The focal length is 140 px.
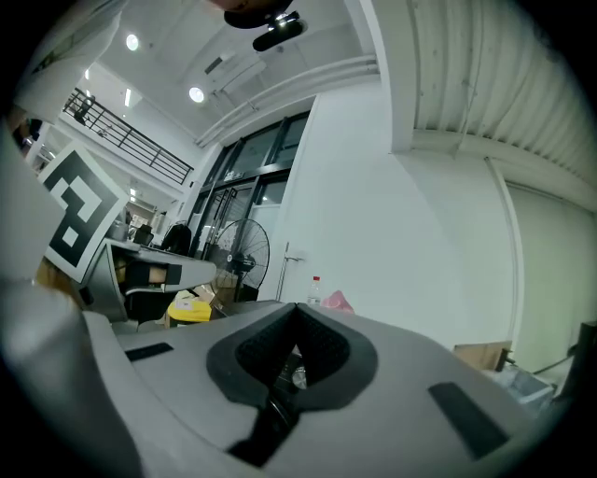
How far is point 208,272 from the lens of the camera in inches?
4.82

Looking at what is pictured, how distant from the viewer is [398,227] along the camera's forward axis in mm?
964

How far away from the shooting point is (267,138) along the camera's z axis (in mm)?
3082

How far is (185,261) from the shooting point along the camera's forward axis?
9.9 centimetres

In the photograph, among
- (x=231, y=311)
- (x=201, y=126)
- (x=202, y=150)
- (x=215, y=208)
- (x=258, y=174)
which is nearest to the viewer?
(x=231, y=311)

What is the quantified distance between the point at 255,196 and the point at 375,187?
1926mm

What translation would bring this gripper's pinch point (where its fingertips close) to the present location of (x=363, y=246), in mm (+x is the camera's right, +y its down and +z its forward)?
(515, 27, 945)

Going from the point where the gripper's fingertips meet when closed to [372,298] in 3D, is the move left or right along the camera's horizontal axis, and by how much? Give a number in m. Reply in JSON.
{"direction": "right", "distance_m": 0.543}

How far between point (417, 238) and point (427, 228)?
0.125 metres

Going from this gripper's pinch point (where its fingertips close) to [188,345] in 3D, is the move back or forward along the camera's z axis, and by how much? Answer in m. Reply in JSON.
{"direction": "back", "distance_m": 0.062}

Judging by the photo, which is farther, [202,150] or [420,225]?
[202,150]

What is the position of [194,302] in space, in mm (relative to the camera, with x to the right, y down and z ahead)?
(-966, 612, 1055)

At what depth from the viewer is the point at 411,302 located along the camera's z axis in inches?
30.46

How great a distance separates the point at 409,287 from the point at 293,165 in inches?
69.24

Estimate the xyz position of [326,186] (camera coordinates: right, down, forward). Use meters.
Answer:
(0.285, -0.505, 1.372)

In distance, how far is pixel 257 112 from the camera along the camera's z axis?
307.4 centimetres

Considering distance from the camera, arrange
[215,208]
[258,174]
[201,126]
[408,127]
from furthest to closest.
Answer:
[201,126], [215,208], [258,174], [408,127]

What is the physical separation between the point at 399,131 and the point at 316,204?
1050 mm

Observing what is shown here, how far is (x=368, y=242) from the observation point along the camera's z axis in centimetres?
103.9

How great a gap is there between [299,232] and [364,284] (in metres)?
0.724

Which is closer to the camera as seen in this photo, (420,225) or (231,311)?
(231,311)

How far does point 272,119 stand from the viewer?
9.914 ft

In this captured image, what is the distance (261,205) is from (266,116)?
8.783ft

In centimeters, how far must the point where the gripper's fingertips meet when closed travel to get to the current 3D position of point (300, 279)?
113.5

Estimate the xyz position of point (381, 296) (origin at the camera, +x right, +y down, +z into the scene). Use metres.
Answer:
(0.597, 0.436, 0.881)

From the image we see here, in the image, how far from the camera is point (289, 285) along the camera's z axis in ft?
4.009

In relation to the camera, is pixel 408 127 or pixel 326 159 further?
pixel 326 159
